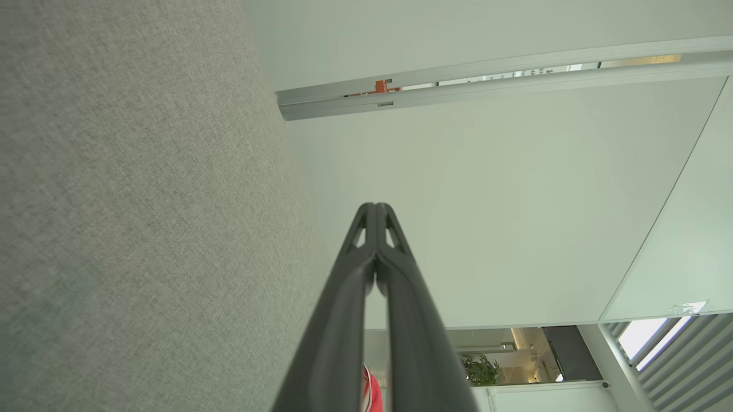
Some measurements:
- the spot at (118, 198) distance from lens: 13.8 cm
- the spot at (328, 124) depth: 66.2 cm
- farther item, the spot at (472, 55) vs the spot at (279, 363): the spot at (472, 55)
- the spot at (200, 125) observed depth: 20.0 cm
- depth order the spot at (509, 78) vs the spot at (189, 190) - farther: the spot at (509, 78)
